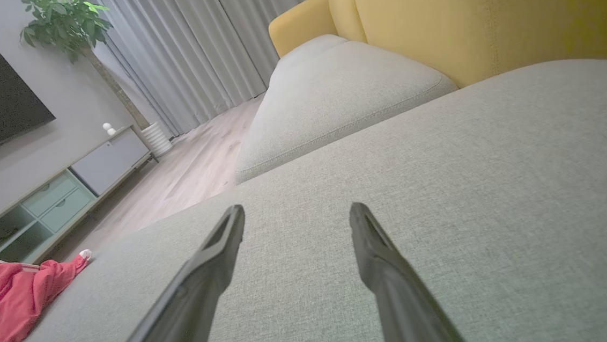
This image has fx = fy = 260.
What's the front-to-back distance from point <471, 126> to point <396, 67>, relative to the camera in millimeters?
402

Compute the norm of the vector from point <285, 325> to point <396, 67>. (in millimeters)
688

Could you estimate how far point <146, 295> is from the camera in millimeters?
289

